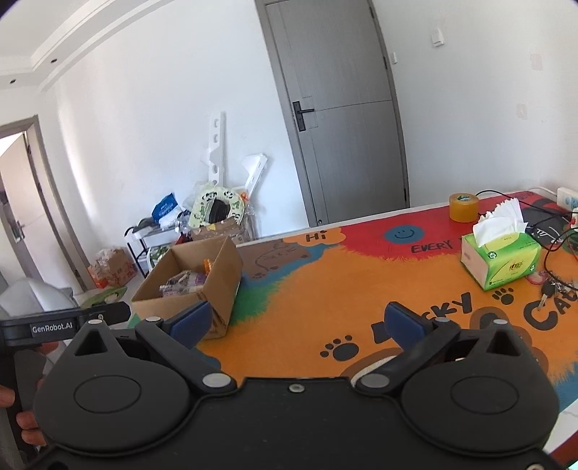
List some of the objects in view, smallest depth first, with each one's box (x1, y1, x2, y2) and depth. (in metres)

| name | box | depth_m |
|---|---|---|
| green tissue box | [461, 233, 541, 291] | 0.322 |
| brown cardboard box | [132, 237, 242, 339] | 0.428 |
| yellow tape roll | [449, 193, 479, 223] | 0.544 |
| gray door | [266, 0, 407, 225] | 1.634 |
| brown cardboard box | [191, 217, 251, 245] | 1.855 |
| blue plastic bag | [151, 193, 178, 223] | 2.048 |
| brown cardboard box | [103, 249, 137, 287] | 2.210 |

